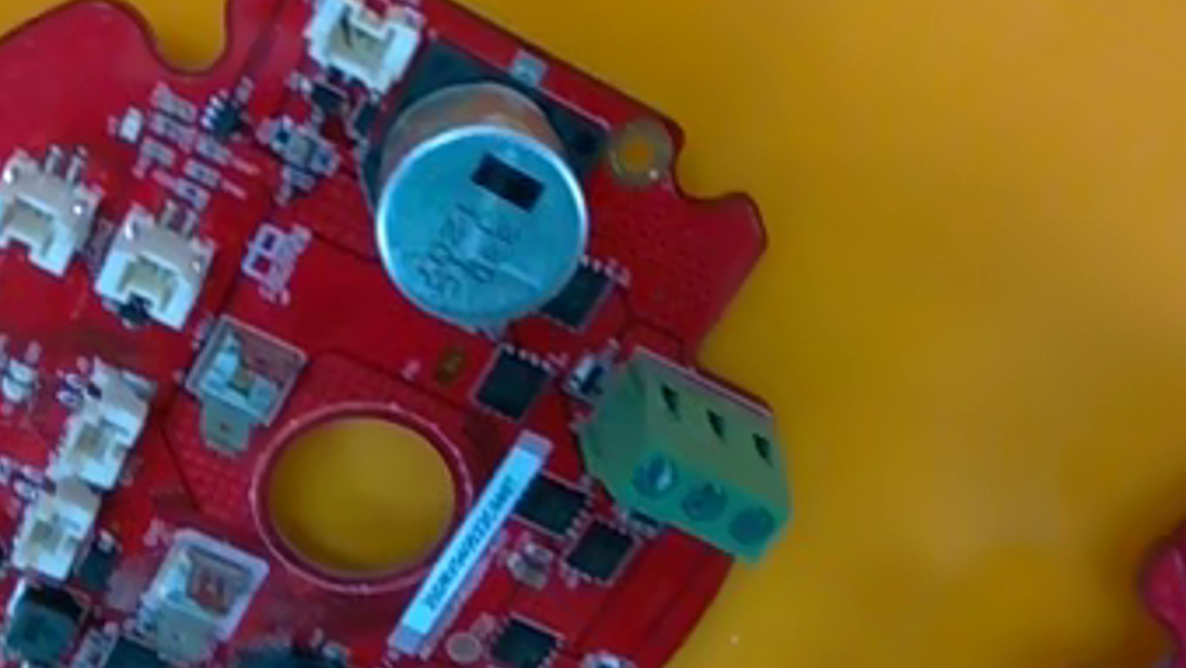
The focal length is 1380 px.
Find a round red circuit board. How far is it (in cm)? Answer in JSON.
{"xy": [295, 414], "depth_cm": 13.0}
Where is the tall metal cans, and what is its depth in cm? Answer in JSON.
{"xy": [463, 208], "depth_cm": 10.4}
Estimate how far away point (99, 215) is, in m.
0.121
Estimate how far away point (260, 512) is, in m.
0.134
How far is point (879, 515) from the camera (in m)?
0.136
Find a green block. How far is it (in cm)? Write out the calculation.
Pixel: (687, 459)
Opposite edges: (592, 416), (789, 497)
Size in the image = √((789 − 592)² + (497 − 416)²) = 213 px
Physical size ≈ 1.9 cm
Distance from the camera = focal length × physical size ÷ size in the image = 1380 × 1.9 ÷ 213 = 12.3 cm
